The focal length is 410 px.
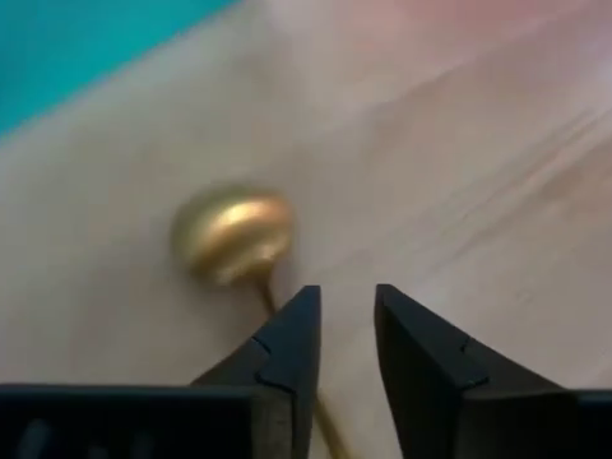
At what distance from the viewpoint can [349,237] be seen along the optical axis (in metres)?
0.149

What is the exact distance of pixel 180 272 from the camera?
0.136 m

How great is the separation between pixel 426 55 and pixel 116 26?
0.123m

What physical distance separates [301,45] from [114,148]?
0.275ft

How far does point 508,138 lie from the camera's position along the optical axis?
6.86 inches

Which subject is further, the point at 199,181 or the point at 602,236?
the point at 602,236

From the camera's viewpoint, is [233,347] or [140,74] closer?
[233,347]

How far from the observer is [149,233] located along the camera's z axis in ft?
0.452

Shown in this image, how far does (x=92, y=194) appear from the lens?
0.453 ft

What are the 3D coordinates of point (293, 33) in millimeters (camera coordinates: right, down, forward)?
(-5, -80, 169)

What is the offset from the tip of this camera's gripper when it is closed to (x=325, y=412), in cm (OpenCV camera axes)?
(-0.6, 3.9, 2.2)

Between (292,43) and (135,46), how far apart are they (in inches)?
2.35

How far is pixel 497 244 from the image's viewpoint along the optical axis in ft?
0.522

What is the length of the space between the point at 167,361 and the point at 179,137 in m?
0.077

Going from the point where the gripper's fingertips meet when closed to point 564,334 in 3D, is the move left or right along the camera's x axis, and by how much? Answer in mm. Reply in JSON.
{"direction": "right", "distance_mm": 86}

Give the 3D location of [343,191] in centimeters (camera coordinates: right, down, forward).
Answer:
(1.4, -1.4, 15.4)

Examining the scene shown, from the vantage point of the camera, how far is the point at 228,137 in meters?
0.152

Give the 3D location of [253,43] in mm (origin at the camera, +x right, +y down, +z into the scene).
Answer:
(-21, -74, 165)

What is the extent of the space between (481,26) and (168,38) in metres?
0.139

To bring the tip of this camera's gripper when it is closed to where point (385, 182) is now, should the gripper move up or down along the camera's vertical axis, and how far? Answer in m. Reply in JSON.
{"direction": "up", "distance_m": 0.038}

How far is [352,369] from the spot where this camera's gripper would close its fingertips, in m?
0.038

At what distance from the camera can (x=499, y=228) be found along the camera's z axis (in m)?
0.161

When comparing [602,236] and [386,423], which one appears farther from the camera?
[602,236]

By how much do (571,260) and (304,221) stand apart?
110mm

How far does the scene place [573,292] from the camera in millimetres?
159
